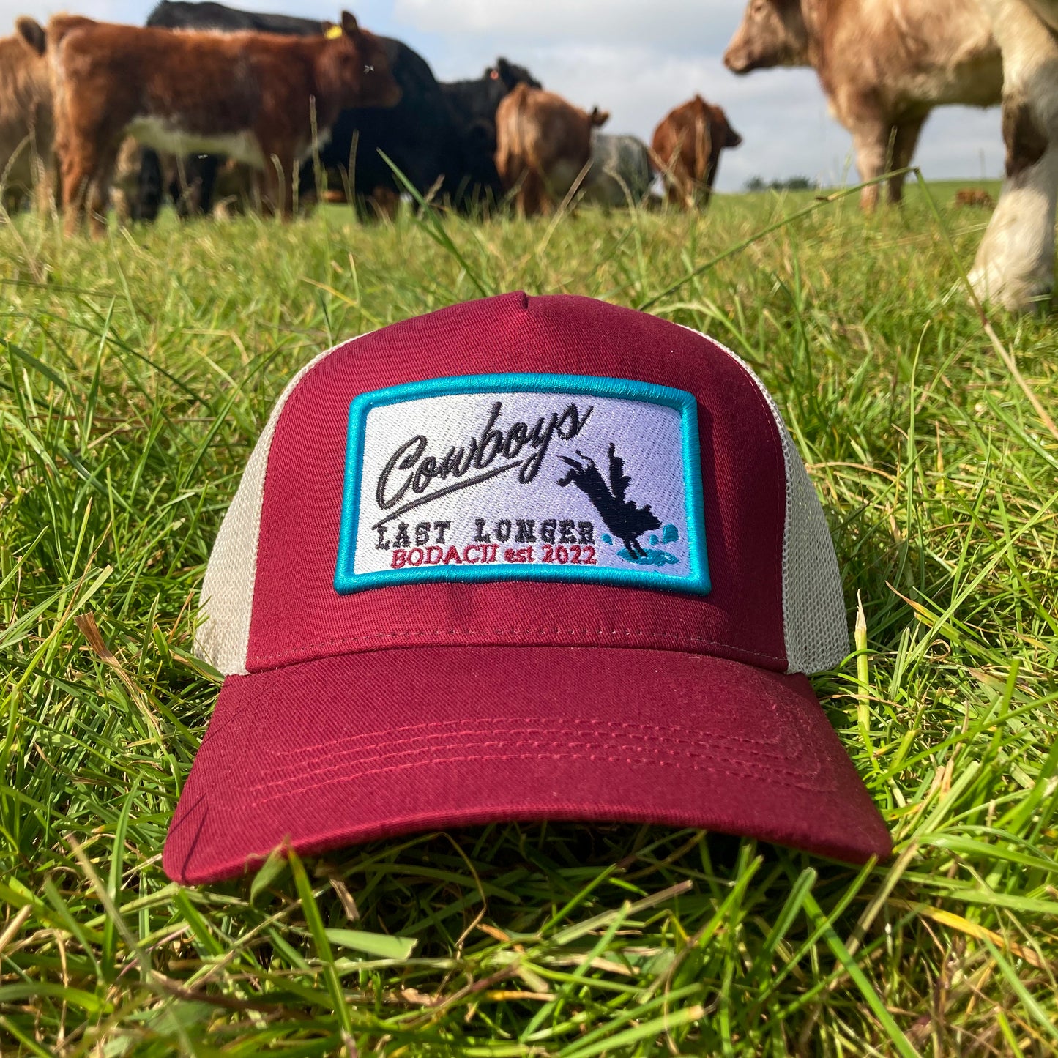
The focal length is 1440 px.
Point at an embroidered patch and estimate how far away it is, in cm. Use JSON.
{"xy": [522, 482], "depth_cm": 39.5}
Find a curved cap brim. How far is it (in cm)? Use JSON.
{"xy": [512, 753], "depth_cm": 34.0}
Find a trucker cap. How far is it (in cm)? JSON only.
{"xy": [523, 600], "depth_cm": 38.4}
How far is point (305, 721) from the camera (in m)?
0.363
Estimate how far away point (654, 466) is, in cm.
40.2
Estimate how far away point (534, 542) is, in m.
0.392
